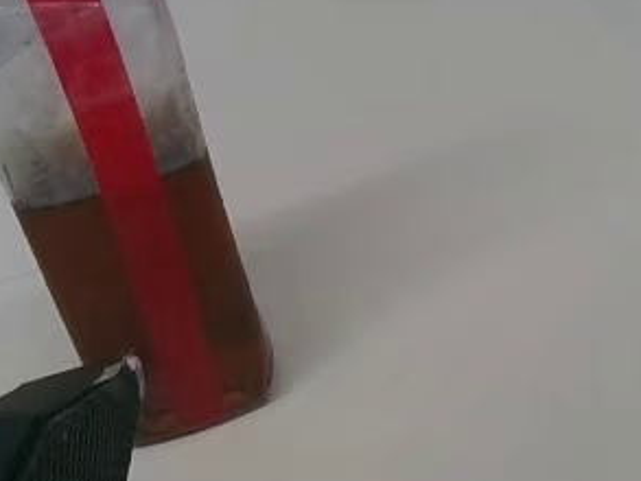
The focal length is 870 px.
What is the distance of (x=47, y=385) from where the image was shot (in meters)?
0.091

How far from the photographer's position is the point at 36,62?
0.165m

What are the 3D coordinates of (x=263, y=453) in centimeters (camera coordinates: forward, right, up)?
(20.0, -1.3, -5.0)

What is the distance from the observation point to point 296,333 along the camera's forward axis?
0.774 feet

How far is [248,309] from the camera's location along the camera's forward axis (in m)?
0.202

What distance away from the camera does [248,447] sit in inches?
8.00

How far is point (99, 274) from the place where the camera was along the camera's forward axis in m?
0.183

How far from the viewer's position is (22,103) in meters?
0.167

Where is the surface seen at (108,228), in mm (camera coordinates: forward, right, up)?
(179, -43, 2)

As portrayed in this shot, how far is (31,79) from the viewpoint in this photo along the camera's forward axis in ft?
0.544

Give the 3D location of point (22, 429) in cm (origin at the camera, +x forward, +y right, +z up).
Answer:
(7.5, -2.6, -1.7)

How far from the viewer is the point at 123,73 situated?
16.9 centimetres
